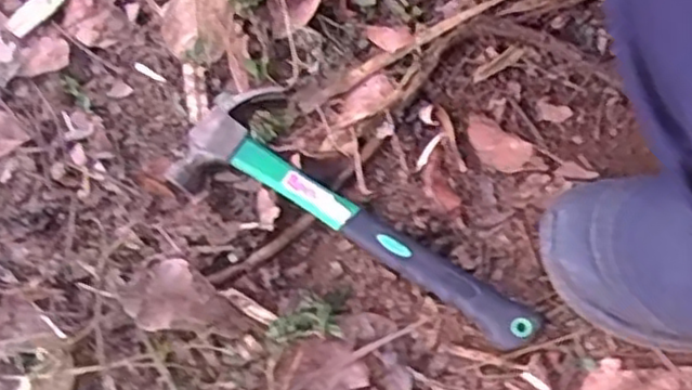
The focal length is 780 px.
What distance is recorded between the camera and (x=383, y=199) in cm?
53.6

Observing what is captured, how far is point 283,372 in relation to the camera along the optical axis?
49.8 cm

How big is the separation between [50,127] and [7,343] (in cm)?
15.1

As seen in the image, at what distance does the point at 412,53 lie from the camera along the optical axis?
552 millimetres

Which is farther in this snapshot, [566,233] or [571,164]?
[571,164]

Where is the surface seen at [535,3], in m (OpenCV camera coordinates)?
(0.137, -0.138, 0.567)

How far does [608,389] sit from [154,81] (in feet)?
1.215

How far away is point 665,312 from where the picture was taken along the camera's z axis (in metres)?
0.468

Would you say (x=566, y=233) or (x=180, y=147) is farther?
(x=180, y=147)

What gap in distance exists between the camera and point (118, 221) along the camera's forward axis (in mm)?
521

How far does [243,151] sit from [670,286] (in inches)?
11.06

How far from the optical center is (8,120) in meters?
0.543

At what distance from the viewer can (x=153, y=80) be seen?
55.3 cm

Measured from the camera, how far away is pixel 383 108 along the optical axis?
53.5cm

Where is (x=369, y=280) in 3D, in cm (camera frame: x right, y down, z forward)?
(1.6, 5.8, 52.8)

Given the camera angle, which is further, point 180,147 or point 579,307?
point 180,147

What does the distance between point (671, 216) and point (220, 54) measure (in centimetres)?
31.7

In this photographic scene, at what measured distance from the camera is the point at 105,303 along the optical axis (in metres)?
0.506

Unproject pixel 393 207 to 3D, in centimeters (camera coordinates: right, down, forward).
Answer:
(3.3, 0.9, 53.4)

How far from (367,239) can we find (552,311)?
0.131 metres

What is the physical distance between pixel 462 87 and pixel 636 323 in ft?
0.640
